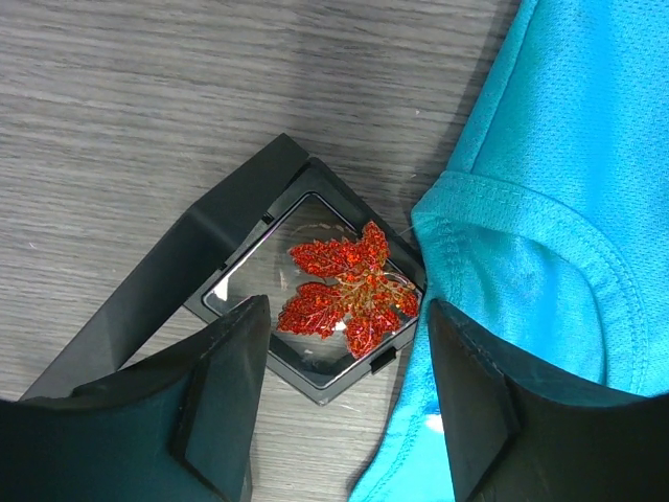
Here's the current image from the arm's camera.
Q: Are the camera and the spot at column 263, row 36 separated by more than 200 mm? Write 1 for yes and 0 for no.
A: 0
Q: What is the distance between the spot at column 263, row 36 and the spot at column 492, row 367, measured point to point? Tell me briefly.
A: Just about 103 mm.
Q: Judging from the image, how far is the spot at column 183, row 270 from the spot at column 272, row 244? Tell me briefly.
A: Looks like 58 mm.
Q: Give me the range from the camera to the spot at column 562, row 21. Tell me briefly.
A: Depth: 112 mm.
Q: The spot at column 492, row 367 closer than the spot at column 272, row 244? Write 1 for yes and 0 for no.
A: 1
